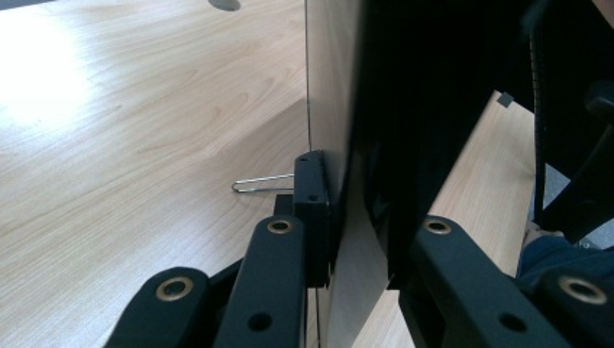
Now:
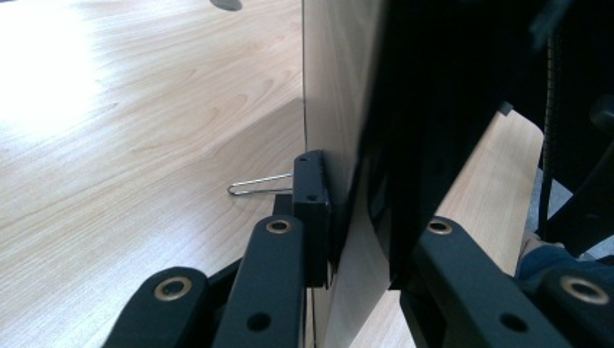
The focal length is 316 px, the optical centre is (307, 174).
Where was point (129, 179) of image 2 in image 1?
[135, 179]
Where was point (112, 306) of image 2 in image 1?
[122, 303]
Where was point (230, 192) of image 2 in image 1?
[235, 189]
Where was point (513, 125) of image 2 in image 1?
[514, 116]
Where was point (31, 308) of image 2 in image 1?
[45, 305]
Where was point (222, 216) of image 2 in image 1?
[227, 213]
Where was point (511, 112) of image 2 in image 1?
[512, 103]
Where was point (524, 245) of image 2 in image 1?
[525, 236]
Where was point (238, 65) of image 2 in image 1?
[238, 65]
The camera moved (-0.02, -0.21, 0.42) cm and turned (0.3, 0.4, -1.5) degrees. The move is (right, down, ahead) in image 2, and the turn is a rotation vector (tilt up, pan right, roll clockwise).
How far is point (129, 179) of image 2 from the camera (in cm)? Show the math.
Match in image 1: (135, 179)
Lens distortion: small
With the camera's turn undone = (135, 179) rotated by (-0.3, -0.4, 1.5) degrees = (132, 176)
Shift in x = 132 - 129 = 3 px, too small to triangulate
Estimated depth ~ 26.4 cm
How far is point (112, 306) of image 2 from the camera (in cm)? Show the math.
Match in image 1: (122, 303)
Lens distortion: small
With the camera's turn undone = (122, 303) rotated by (-0.3, -0.4, 1.5) degrees = (115, 301)
Shift in y = 301 - 306 = -5 px, too small to triangulate
Estimated depth ~ 20.8 cm
